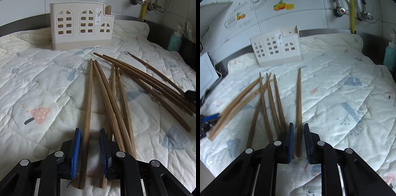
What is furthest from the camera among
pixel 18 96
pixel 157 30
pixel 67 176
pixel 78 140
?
pixel 157 30

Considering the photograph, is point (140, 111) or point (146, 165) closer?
point (146, 165)

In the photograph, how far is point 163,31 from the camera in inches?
20.92

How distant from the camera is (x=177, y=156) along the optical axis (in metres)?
0.11

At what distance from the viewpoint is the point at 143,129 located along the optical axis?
0.442 ft

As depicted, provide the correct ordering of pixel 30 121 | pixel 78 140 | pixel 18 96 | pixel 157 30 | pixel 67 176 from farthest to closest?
pixel 157 30 > pixel 18 96 > pixel 30 121 > pixel 78 140 > pixel 67 176

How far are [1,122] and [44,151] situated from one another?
0.267 ft

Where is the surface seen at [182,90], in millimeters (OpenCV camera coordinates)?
(197, -20, 213)

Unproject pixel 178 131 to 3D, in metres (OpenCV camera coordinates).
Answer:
(0.121, 0.048, 0.133)

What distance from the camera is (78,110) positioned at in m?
0.15

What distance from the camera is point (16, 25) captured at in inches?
10.02

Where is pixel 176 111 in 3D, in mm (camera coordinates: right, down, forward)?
(136, 22, 164)

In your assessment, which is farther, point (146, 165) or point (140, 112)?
point (140, 112)

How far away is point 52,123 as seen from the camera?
127mm

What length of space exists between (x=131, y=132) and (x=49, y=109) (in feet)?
0.35

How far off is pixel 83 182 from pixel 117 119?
8.1 centimetres

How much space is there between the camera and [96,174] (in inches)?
3.63

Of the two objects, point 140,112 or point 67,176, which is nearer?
point 67,176

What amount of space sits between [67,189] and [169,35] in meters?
0.78

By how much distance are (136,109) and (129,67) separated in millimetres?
107

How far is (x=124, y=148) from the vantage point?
109mm

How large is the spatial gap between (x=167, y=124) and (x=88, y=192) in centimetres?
13.5

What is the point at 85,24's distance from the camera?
10.68 inches
